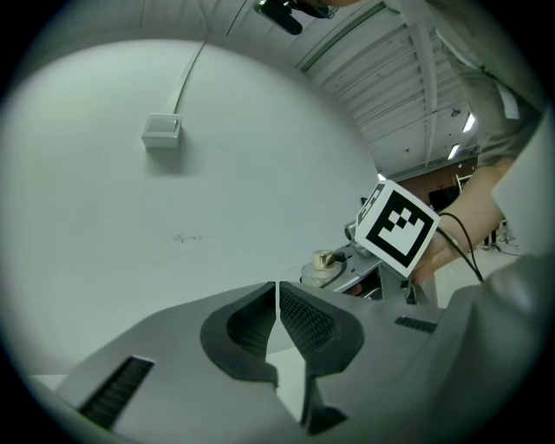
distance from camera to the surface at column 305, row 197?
46.8 cm
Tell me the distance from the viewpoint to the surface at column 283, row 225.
38.9 cm
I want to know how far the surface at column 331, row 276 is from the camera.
15.2 cm
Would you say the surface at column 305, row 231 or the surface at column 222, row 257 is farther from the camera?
The surface at column 305, row 231
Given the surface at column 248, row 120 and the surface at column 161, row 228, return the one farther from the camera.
The surface at column 248, row 120
